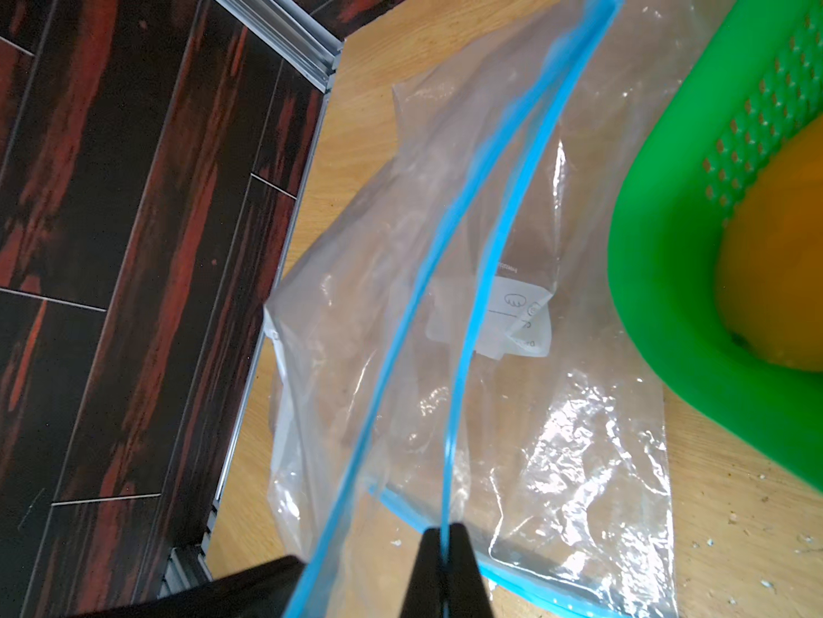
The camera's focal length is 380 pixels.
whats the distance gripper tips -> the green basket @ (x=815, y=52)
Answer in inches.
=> 8.0 in.
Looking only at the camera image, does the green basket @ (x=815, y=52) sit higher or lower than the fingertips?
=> Higher.
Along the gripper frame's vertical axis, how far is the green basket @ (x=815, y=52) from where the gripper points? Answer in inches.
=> Up 4.4 in.
